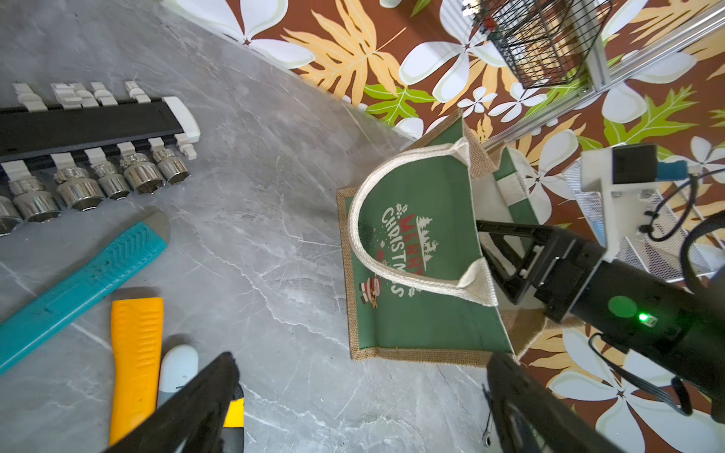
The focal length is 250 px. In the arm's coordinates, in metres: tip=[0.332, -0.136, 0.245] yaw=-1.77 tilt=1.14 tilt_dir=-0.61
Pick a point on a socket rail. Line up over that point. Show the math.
Socket rail: pixel (90, 129)
Where the gripper would land: (207, 373)
Offset right in the picture ≈ -0.155 m
Offset up in the picture ≈ 0.185 m
Picture right, in the arm's axes = (cos(yaw), sin(yaw)) = (cos(-1.77), sin(-1.77)) = (-0.198, -0.980)
Picture up, in the arm's axes = (-sin(yaw), cos(yaw)) = (0.980, -0.198)
Move = offset right × picture right + offset up × picture up = -0.155 × (-0.198, -0.980) + 0.185 × (0.980, -0.198) = (0.212, 0.115) m
Target = tip + move = (0.332, -0.136) + (0.212, 0.115) = (0.544, -0.021) m
Length of the move = √(0.212² + 0.115²) = 0.241 m
Lined up already (within 0.02 m)? 0.241 ≥ 0.02, so no
